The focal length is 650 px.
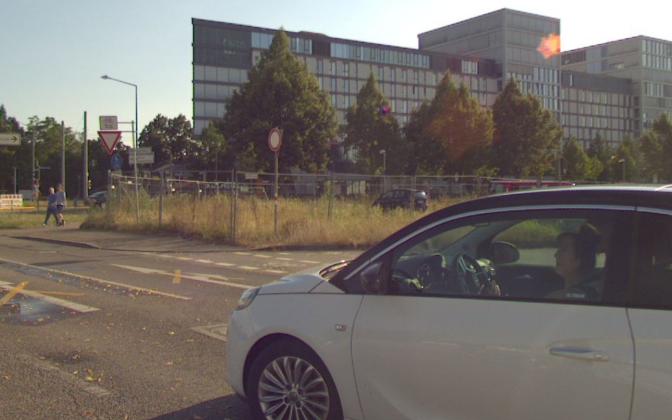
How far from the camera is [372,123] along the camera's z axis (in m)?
59.1

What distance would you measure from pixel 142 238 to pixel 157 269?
6.89m

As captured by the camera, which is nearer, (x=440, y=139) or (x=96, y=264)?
(x=96, y=264)

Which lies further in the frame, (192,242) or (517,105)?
(517,105)

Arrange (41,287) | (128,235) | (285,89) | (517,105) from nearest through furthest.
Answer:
(41,287), (128,235), (285,89), (517,105)

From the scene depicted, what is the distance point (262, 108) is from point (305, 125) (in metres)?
3.84

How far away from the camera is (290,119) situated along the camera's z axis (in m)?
50.2

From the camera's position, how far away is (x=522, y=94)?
72.8 meters

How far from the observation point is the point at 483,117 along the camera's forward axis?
214ft

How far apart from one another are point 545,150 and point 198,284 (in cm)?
6790

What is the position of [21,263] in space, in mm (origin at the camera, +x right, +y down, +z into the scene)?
(-6908, 1156, 13628)

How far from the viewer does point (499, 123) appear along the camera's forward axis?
71362mm

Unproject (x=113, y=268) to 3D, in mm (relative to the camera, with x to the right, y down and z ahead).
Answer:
(-4575, 1174, 12960)

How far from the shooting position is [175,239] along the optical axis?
61.0 ft

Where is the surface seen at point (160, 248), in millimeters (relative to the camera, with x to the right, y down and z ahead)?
(-4720, 1018, 17102)

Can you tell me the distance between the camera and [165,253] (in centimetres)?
1622

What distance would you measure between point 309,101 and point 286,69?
12.5 feet

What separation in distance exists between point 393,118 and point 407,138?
6871 mm

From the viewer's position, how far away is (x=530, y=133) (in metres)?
69.6

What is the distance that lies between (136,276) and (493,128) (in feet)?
186

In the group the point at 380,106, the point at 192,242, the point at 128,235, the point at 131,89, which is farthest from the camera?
the point at 380,106

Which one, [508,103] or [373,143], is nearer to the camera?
[373,143]

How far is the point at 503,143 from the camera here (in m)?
69.9
